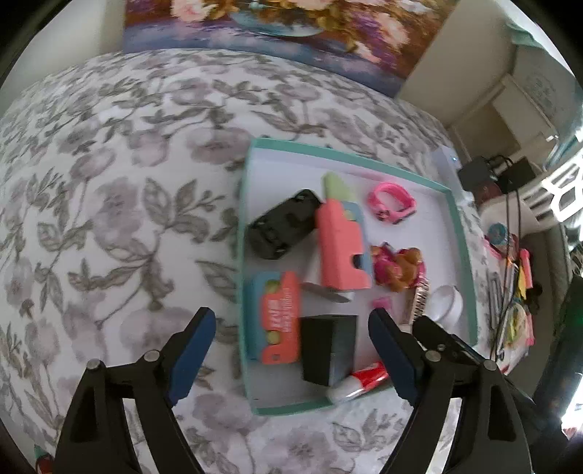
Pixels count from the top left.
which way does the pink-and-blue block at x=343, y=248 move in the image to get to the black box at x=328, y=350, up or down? down
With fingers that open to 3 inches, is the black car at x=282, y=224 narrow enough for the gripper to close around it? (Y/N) Y
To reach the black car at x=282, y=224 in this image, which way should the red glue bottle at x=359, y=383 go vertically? up
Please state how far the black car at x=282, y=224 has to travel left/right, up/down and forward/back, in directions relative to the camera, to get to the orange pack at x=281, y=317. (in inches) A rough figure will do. left by 0 inches, down by 3 inches and back by 1 inch
